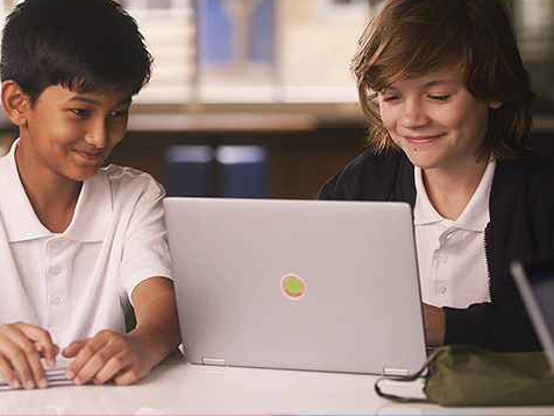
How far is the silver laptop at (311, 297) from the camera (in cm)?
176.5
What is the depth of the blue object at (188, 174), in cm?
626.8
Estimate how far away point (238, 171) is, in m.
6.178
